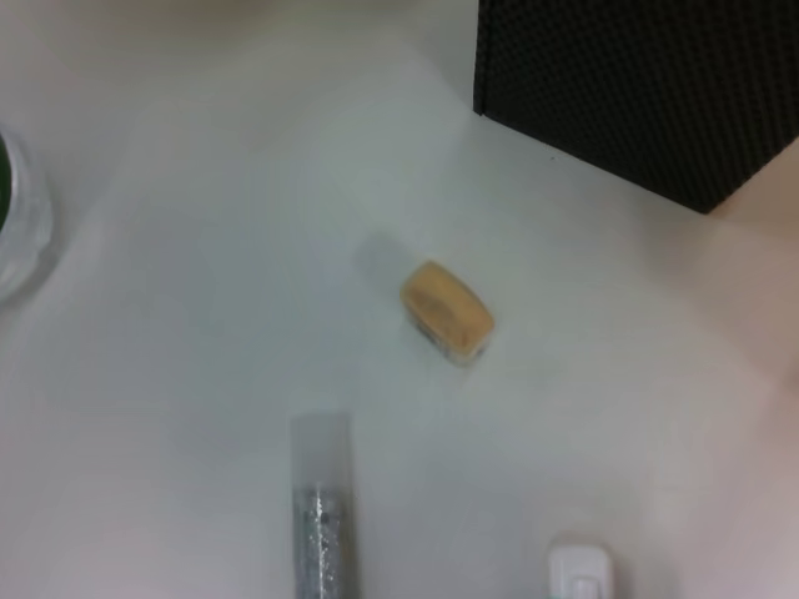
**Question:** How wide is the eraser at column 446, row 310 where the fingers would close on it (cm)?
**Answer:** Roughly 1.5 cm

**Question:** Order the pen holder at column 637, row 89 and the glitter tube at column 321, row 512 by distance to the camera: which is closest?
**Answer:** The pen holder

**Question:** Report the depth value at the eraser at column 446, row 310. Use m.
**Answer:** Roughly 0.174 m

